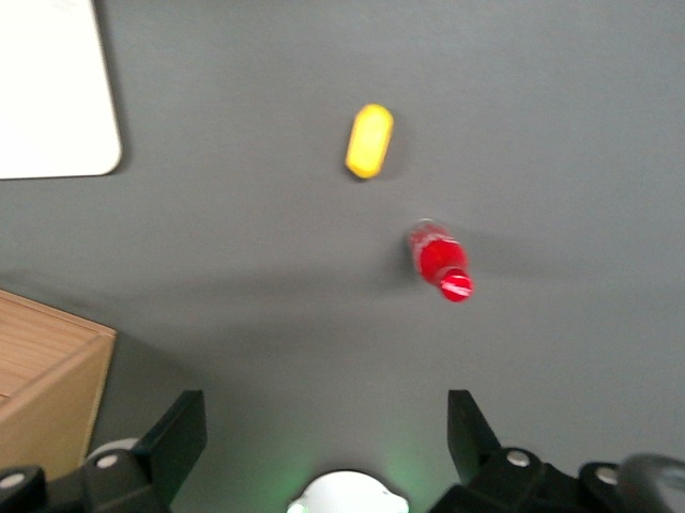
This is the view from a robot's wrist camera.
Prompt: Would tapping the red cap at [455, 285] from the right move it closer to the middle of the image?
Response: yes

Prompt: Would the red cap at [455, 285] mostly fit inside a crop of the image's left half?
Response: no

